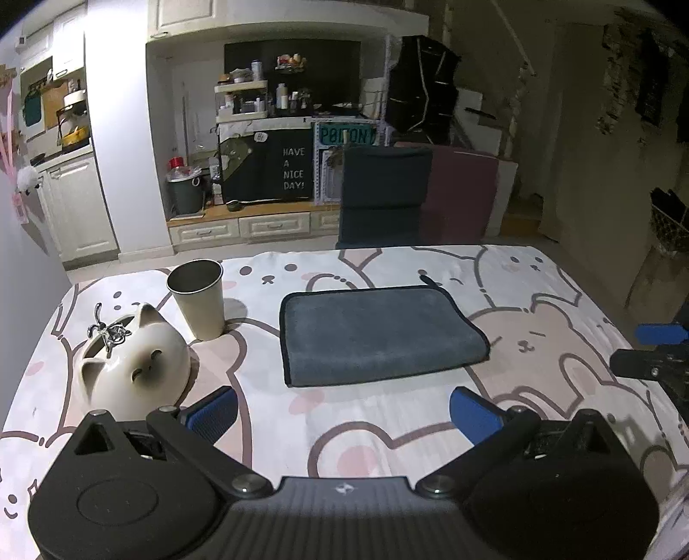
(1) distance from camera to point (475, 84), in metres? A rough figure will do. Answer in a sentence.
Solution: Looking through the camera, point (475, 84) is about 1.63 m away.
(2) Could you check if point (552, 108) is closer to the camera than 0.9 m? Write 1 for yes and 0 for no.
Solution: 0
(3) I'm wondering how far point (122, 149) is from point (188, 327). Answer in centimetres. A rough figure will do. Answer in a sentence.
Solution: The 3D distance between point (188, 327) and point (122, 149) comes to 184 cm.
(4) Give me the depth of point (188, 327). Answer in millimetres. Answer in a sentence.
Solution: Along the camera's viewing axis, point (188, 327) is 448 mm out.
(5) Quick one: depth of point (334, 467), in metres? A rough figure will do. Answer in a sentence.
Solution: Seen from the camera, point (334, 467) lies at a depth of 0.33 m.
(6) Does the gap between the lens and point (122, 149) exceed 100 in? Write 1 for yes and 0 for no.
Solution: 0
